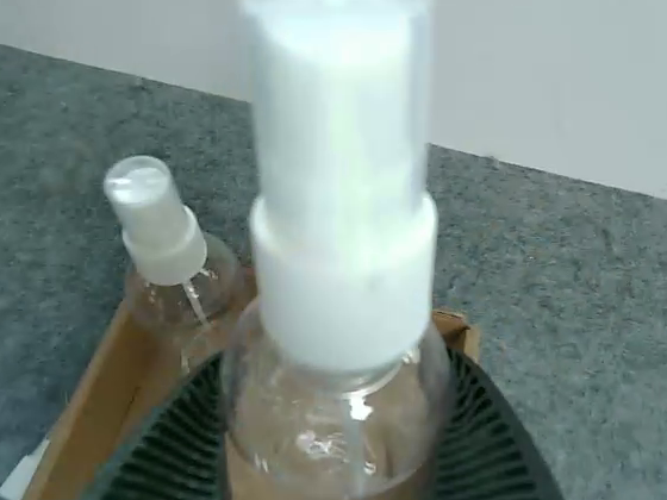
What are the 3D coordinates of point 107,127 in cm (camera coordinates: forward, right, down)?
(34.6, -14.2, -7.7)

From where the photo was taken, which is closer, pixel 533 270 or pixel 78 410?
pixel 78 410

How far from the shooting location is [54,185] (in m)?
0.32

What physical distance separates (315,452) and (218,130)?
28.1cm

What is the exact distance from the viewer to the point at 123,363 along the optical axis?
0.24 metres

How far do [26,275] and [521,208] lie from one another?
0.912ft

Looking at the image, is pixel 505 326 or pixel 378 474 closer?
pixel 378 474

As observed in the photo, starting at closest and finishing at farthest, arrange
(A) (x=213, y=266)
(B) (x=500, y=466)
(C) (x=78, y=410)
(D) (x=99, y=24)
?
(B) (x=500, y=466)
(A) (x=213, y=266)
(C) (x=78, y=410)
(D) (x=99, y=24)

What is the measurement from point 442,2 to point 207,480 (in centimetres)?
25.3

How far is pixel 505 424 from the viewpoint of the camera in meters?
0.09

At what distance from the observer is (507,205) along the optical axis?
1.050 feet

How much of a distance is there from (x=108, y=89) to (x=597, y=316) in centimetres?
33.2

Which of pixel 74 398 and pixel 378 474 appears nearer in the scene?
pixel 378 474

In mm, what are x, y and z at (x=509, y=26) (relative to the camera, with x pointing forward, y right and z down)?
(267, 88, -112)

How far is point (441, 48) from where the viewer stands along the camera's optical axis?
28.7cm

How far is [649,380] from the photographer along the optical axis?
265mm

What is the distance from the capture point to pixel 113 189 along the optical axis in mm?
153

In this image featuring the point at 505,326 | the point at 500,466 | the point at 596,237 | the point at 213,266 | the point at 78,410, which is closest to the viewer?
the point at 500,466

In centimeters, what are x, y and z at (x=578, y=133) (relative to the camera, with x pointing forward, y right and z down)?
(30.5, 14.1, -6.7)

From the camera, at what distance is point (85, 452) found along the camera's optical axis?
224mm

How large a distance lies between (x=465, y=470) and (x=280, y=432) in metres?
0.03

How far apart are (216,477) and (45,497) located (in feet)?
0.50

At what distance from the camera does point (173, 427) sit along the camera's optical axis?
0.305 ft
